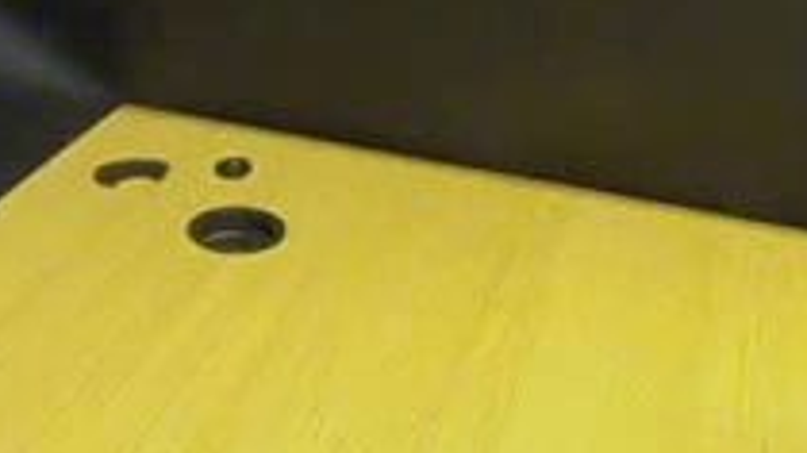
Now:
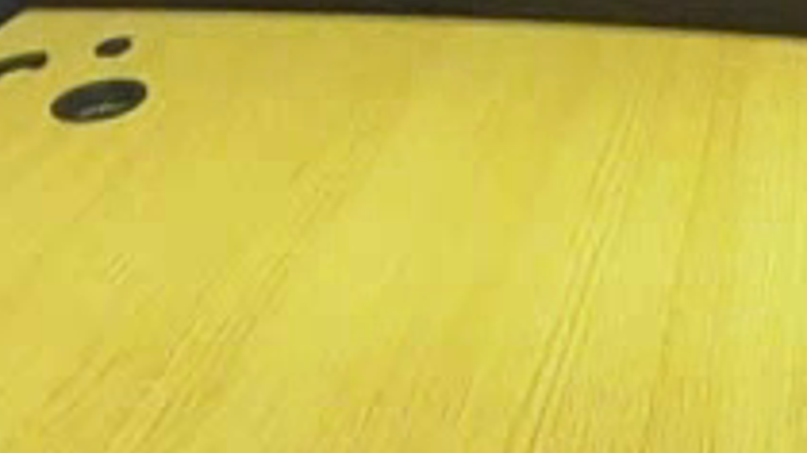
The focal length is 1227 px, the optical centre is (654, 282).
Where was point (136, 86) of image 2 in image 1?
[270, 219]
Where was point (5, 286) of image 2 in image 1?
[195, 422]
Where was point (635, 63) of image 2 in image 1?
[740, 248]
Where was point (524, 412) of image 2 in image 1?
out of view
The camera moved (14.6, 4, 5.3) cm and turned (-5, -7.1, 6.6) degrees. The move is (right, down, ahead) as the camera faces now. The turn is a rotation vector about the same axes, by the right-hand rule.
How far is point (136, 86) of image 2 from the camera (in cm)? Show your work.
In image 1: (270, 219)
Lens distortion: too large to triangulate
Depth ≈ 63.7 cm
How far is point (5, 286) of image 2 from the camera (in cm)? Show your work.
In image 1: (195, 422)
Lens distortion: too large to triangulate
Depth ≈ 46.5 cm
